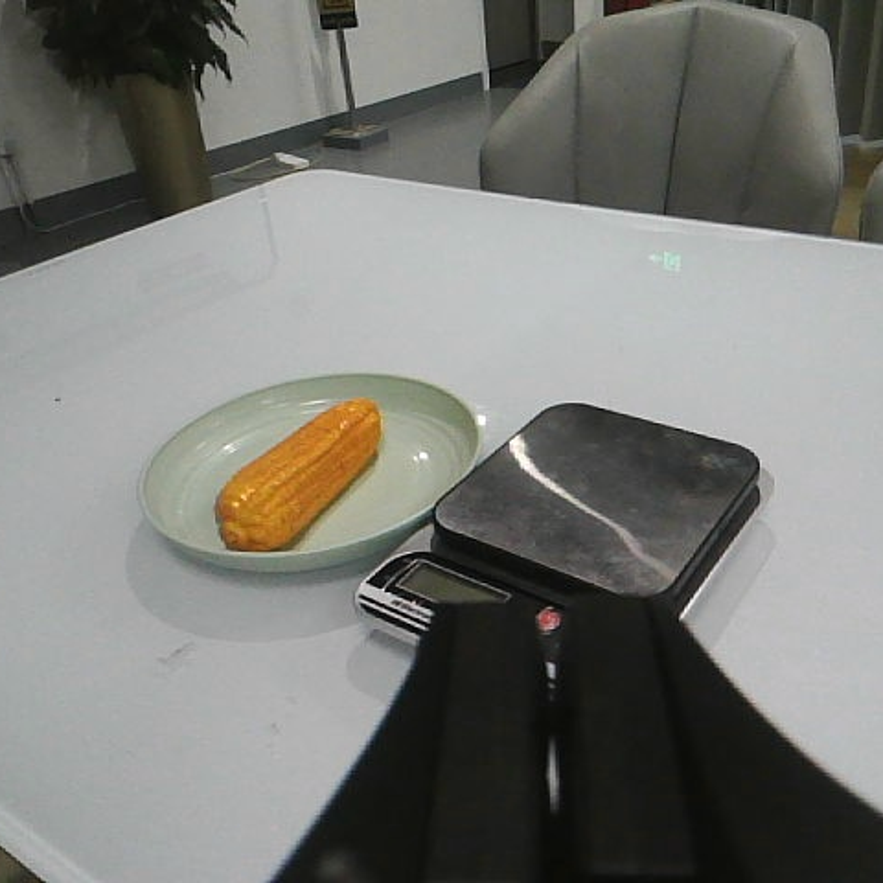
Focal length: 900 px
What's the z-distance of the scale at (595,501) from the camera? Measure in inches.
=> 18.4 in
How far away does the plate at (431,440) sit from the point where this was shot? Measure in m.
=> 0.585 m
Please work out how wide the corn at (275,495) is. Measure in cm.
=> 4.4 cm
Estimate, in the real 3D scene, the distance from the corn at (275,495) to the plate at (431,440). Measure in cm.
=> 12.7 cm
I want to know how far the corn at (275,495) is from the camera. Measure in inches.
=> 19.0 in
